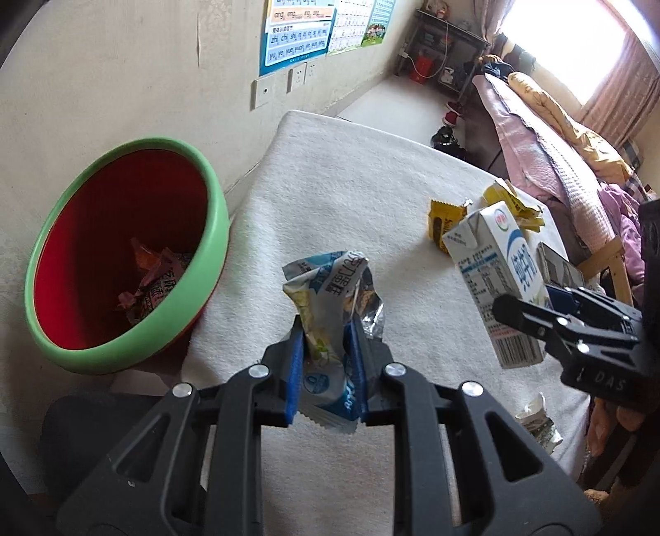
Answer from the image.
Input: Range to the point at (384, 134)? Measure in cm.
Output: 34.5
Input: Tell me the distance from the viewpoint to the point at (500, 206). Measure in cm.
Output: 14.7
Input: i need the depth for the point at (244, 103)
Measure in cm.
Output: 52.9
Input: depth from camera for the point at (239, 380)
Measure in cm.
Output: 7.4
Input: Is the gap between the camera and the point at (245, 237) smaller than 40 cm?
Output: Yep.
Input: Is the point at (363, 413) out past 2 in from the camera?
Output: Yep.
